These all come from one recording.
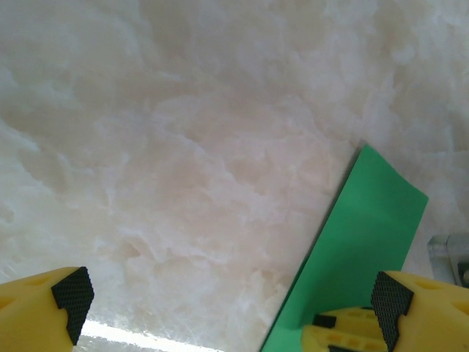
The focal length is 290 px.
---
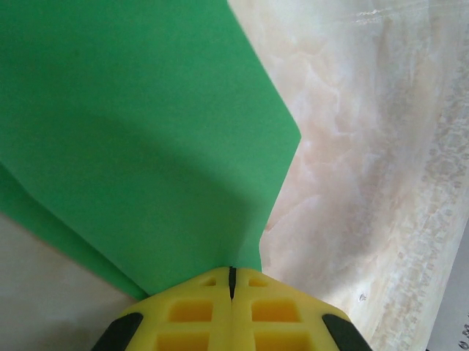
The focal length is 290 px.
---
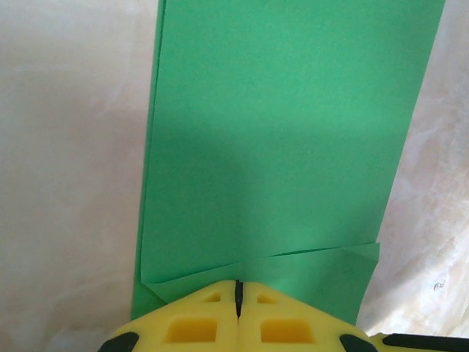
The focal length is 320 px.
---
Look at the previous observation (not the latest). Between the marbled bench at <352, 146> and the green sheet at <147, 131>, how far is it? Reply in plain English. distance from the green sheet at <147, 131> to the marbled bench at <352, 146> is roughly 105 millimeters
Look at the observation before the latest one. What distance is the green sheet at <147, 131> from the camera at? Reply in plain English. Measured from the camera, the green sheet at <147, 131> is 64 millimeters away.
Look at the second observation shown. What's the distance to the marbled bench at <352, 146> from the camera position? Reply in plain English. The estimated depth of the marbled bench at <352, 146> from the camera is 136 millimeters.
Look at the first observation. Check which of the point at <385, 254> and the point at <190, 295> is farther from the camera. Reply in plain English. Depth comparison of the point at <385, 254> and the point at <190, 295>: the farther is the point at <385, 254>.
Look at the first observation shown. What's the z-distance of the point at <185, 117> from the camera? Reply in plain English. The photo places the point at <185, 117> at a depth of 180 millimeters.
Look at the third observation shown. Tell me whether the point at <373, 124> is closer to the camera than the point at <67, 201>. no
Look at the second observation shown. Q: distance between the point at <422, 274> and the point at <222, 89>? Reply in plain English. Taking depth into account, the point at <422, 274> and the point at <222, 89> are 365 millimeters apart.
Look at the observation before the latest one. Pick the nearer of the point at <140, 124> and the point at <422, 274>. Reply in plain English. Checking the point at <140, 124> against the point at <422, 274>, the one with less depth is the point at <140, 124>.
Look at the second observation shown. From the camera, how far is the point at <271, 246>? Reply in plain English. The distance from the camera to the point at <271, 246> is 110 millimeters.
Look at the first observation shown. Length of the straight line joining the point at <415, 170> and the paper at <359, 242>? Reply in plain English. In the real scene, the point at <415, 170> and the paper at <359, 242> are separated by 85 millimeters, point to point.
